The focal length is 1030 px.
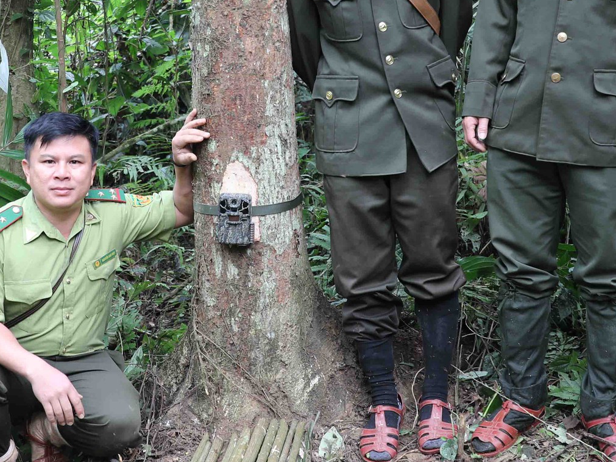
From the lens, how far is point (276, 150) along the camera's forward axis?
349 centimetres

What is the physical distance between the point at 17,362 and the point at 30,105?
2141 millimetres

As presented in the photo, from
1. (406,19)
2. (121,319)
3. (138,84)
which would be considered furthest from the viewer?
(138,84)

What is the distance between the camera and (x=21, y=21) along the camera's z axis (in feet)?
16.7

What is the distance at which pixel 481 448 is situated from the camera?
362 cm

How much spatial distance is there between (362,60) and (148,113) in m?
2.49

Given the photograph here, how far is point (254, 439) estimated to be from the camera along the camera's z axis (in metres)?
3.44

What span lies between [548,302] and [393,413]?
2.17 ft

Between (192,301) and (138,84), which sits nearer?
(192,301)

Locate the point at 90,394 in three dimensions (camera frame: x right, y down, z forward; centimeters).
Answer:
(-75, 56, 356)

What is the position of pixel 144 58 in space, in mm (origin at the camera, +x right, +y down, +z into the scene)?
(-891, -938, 5485)

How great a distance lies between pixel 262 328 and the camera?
355 cm

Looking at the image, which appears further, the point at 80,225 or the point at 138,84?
the point at 138,84

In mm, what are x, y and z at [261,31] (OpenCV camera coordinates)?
(-158, -669, 3403)

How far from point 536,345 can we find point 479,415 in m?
0.37

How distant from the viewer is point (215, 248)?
3524mm

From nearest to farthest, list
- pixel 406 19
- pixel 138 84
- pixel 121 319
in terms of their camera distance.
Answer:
1. pixel 406 19
2. pixel 121 319
3. pixel 138 84

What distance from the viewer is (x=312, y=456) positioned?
3.50m

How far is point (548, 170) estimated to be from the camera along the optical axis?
3515 mm

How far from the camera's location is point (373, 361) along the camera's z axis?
12.1 ft

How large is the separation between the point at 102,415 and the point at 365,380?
96 cm

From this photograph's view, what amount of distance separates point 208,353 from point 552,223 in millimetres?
1269

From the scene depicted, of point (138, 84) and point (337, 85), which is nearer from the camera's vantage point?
point (337, 85)
